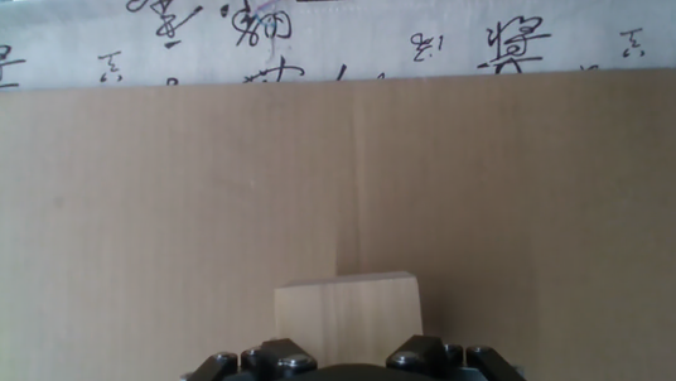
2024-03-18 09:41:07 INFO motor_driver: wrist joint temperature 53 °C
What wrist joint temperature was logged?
The logged wrist joint temperature was 53 °C.
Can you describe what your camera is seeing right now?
A pale wooden block sits by the black gripper fingers on a brown cardboard surface, with white paper covered in dark handwritten characters behind it.
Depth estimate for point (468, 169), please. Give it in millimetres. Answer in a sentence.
I'd estimate 318 millimetres.
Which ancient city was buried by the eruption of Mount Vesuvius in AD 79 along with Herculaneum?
Pompeii
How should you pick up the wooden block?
Grip it firmly by opposite sides.
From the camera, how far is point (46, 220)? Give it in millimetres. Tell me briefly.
Close to 324 millimetres.
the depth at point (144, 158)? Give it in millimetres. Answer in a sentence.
I'd estimate 326 millimetres.
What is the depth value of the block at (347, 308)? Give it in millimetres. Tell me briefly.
Looks like 190 millimetres.
